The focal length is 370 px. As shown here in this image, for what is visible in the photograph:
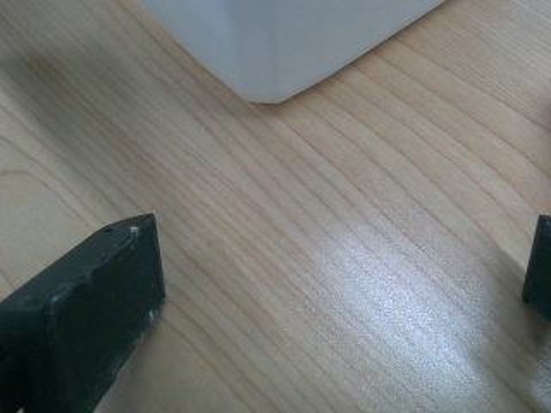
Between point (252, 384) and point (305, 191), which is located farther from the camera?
point (305, 191)

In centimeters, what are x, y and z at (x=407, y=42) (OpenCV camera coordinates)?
(4.9, -6.1, 13.4)

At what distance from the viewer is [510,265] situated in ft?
0.31

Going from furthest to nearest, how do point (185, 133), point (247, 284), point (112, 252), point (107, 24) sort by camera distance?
point (107, 24), point (185, 133), point (247, 284), point (112, 252)

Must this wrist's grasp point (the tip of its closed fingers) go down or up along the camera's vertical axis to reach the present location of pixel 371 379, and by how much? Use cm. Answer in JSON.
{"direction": "down", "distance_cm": 3.3}

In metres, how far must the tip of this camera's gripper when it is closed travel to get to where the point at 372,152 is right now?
0.03

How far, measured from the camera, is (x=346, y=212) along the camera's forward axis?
0.11 metres

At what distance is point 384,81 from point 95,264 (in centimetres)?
10.5

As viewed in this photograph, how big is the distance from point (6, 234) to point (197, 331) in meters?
0.06

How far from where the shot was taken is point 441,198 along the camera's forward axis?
0.346 ft

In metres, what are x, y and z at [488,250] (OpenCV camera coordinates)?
(0.058, 0.012, 0.098)

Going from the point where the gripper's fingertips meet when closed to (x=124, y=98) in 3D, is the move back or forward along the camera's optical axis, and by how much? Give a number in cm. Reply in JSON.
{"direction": "forward", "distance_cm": 2.1}

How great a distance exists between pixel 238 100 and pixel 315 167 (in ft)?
0.12

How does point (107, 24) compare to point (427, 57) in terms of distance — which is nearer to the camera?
point (427, 57)

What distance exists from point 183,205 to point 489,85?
10.9 cm

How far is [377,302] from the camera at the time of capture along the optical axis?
0.09 metres

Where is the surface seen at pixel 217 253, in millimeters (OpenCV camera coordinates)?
(-16, 13, 105)

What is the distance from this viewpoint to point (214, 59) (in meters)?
0.10

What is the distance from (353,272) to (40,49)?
141 millimetres

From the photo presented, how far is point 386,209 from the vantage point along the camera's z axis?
0.11m

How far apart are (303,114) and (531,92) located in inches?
3.08

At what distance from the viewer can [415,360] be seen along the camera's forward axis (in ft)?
0.29

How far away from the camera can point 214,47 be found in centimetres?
10.2

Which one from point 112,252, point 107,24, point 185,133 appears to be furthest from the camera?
point 107,24

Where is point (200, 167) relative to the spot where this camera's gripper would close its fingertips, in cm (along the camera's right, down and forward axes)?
(-4.2, -2.0, 0.6)

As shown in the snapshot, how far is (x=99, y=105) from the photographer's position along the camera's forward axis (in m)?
0.13
